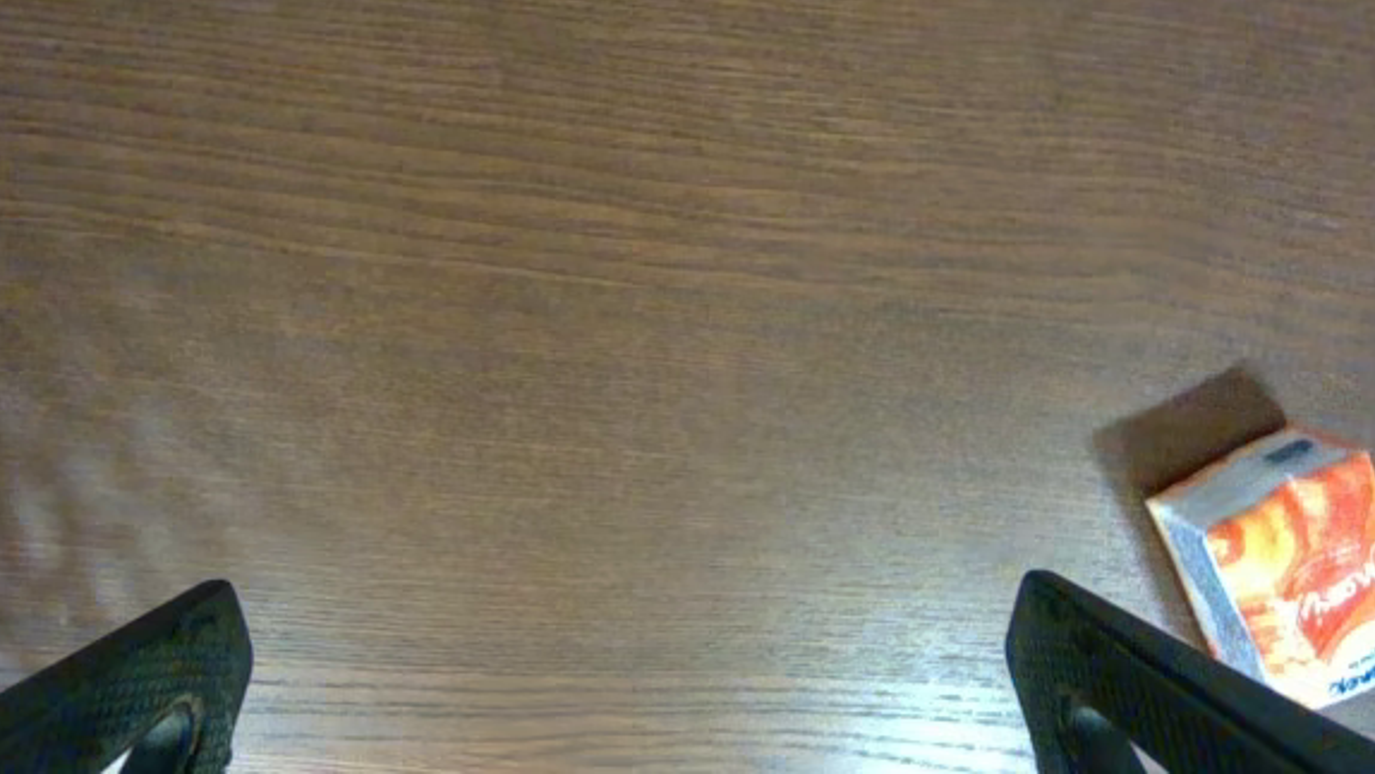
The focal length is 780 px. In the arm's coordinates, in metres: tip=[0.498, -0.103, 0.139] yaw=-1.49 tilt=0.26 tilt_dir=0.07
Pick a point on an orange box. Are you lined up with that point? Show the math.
Orange box: pixel (1273, 521)
Spot straight below the gripper: (629, 360)
Error right in the picture ≈ 0.183 m
Error up in the picture ≈ -0.038 m
Picture right, in the arm's axes = (cos(yaw), sin(yaw)) = (cos(-1.49), sin(-1.49)) = (0.081, -0.997)
Picture up, in the arm's axes = (-sin(yaw), cos(yaw)) = (0.997, 0.081)
Move = error right · picture right + error up · picture up = 0.183 · (0.081, -0.997) + (-0.038) · (0.997, 0.081) = (-0.023, -0.186) m
New position = tip + move = (0.498, -0.103) + (-0.023, -0.186) = (0.475, -0.289) m
Length of the move = √((-0.023)² + (-0.186)²) = 0.187 m
Lined up (within 0.02 m)? 0.187 ≥ 0.02, so no
